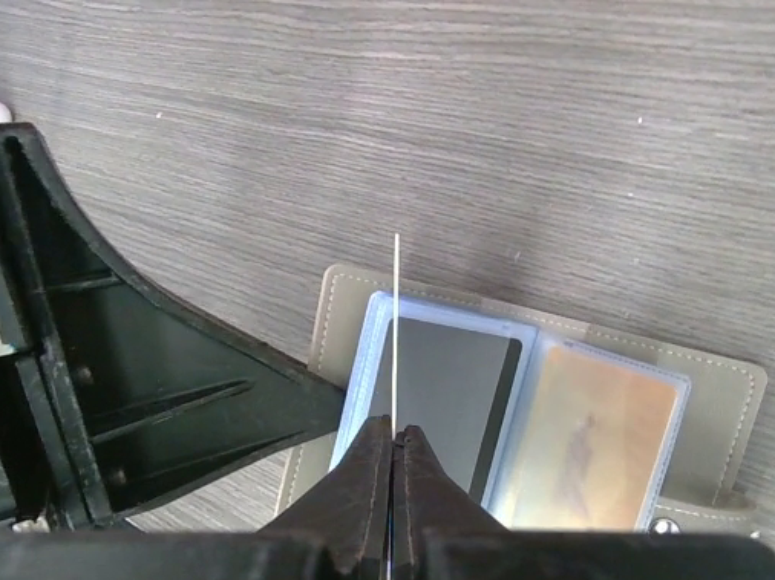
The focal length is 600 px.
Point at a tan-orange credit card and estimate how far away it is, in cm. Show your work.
Location: (587, 465)
Edge pixels: (519, 427), (664, 472)
Size in the image = √((664 − 519)² + (472 − 427)²) = 152 px
Physical size ≈ 4.8 cm
Depth = focal length × physical size ÷ size in the image = 600 × 4.8 ÷ 152 = 18.9 cm
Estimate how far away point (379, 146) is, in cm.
25.4
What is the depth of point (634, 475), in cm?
18.5
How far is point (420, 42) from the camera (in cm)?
24.4
